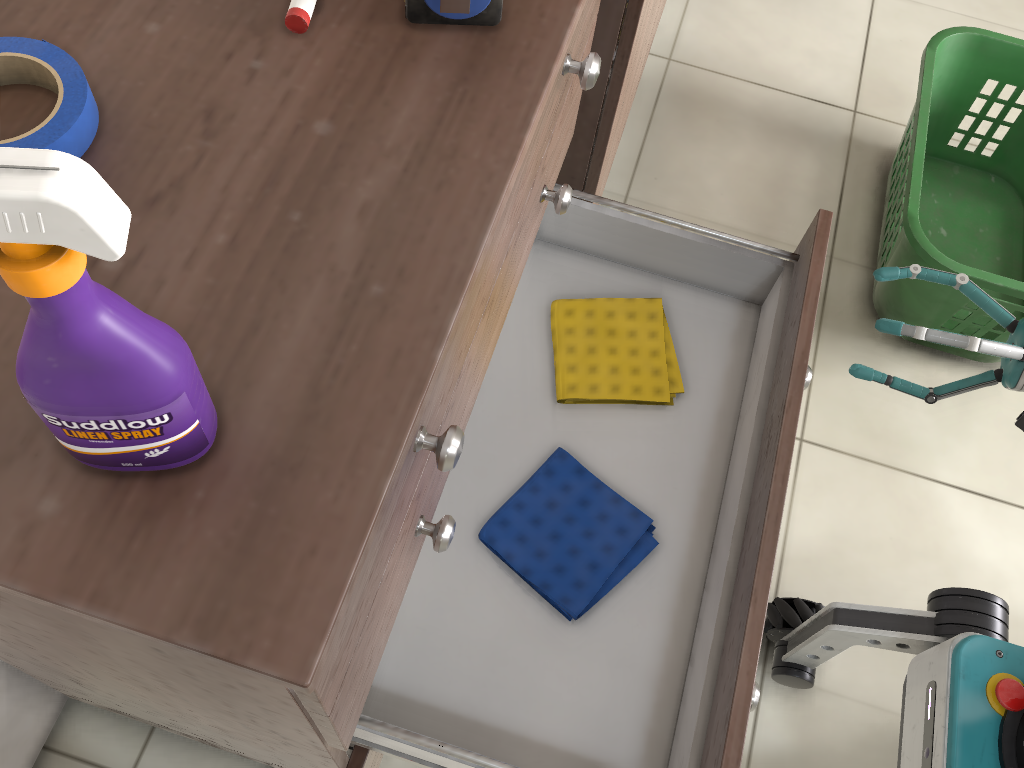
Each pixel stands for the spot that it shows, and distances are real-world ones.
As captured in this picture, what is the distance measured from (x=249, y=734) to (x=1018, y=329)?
91.5cm

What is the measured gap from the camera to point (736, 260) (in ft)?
4.054

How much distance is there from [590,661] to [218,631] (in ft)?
2.093

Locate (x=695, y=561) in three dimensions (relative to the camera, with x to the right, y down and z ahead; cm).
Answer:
(21.9, 21.1, 111.3)

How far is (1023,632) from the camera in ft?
4.737

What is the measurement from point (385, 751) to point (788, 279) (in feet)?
2.463

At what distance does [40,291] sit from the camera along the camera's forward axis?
37.9cm

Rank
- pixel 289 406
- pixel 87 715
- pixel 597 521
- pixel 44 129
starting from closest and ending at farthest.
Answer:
pixel 289 406 → pixel 44 129 → pixel 597 521 → pixel 87 715

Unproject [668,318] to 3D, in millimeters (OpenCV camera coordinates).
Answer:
(214, -89, 1276)

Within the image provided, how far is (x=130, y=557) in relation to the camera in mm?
498

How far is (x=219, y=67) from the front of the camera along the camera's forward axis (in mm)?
671

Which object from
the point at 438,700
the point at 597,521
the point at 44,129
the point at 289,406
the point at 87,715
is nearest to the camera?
the point at 289,406

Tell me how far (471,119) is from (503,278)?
248mm

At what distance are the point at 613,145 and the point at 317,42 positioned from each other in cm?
86.1

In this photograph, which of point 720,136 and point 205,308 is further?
point 720,136

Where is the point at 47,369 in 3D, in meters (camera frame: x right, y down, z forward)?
(-0.214, -0.007, 0.431)

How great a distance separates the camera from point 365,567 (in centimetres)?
61.3

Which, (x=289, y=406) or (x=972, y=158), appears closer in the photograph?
(x=289, y=406)

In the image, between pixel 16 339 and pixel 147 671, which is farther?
pixel 147 671

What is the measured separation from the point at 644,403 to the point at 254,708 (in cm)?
64.6

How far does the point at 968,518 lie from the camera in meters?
1.528

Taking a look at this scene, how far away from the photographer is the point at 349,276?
0.595 meters

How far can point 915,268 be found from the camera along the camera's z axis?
1.065 m
